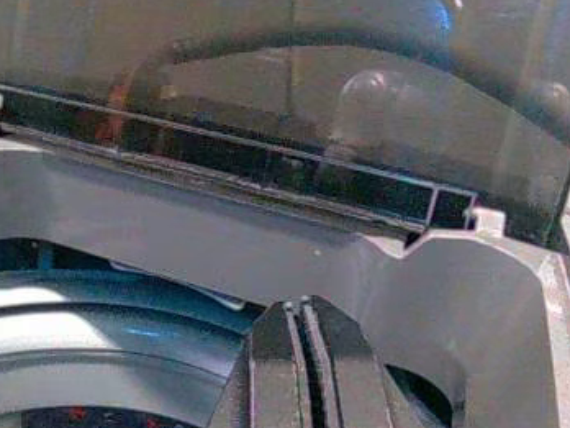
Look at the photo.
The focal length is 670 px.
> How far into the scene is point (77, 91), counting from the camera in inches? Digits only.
17.6
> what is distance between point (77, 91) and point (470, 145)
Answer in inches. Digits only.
10.2
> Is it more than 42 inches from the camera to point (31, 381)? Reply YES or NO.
NO
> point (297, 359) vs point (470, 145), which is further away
point (470, 145)
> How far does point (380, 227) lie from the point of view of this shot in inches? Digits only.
15.4
